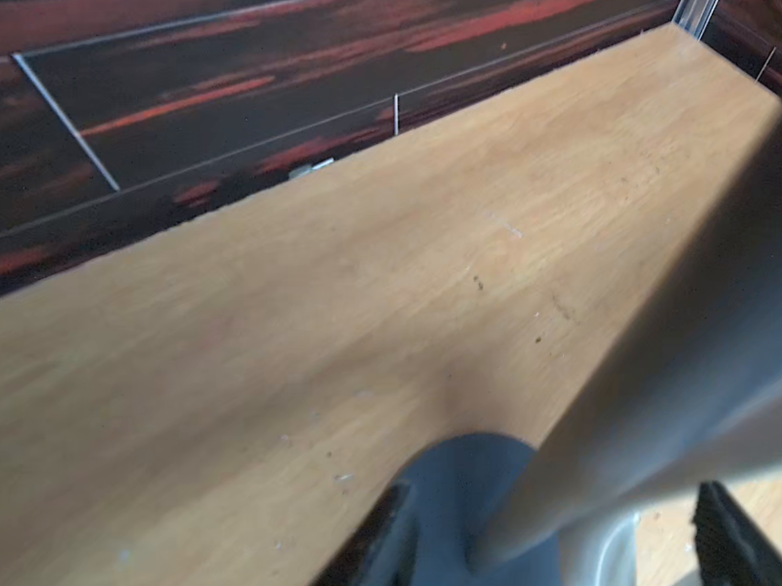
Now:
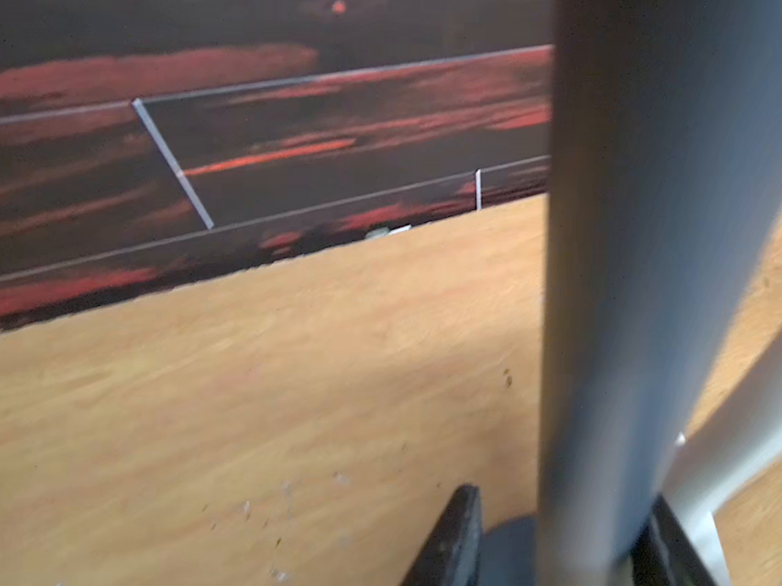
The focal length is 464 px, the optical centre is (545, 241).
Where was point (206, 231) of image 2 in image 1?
[112, 194]
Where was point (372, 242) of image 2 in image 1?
[300, 181]
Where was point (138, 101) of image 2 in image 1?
[19, 55]
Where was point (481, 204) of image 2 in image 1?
[399, 128]
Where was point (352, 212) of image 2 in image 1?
[271, 153]
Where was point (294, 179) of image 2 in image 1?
[213, 125]
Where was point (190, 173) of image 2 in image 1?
[89, 133]
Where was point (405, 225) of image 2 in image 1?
[327, 159]
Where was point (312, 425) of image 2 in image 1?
[315, 358]
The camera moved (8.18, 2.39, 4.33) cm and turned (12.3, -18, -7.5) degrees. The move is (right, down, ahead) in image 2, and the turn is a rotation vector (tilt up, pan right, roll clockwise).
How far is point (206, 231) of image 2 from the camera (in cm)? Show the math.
Match in image 1: (112, 194)
Lens distortion: small
Without the rotation = (112, 194) rotated by (-12.3, 18, 7.5) degrees = (332, 257)
Parallax in x = 332 - 206 = 126 px
Pixels from centre = 332 - 545 = -213 px
Depth = (focal length * move right - pixels from centre * move ahead) / parallax = (464 * 8.18 - (-213) * 4.33) / 126 = (3795.52 - (-922.29)) / 126 = 4717.81 / 126 = 37.4 cm
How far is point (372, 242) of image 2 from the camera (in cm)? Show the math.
Match in image 1: (300, 181)
Lens distortion: small
Without the rotation = (300, 181) rotated by (-12.3, 18, 7.5) degrees = (468, 263)
Parallax in x = 468 - 372 = 96 px
Pixels from centre = 468 - 545 = -77 px
Depth = (focal length * move right - pixels from centre * move ahead) / parallax = (464 * 8.18 - (-77) * 4.33) / 96 = (3795.52 - (-333.41)) / 96 = 4128.93 / 96 = 43.0 cm
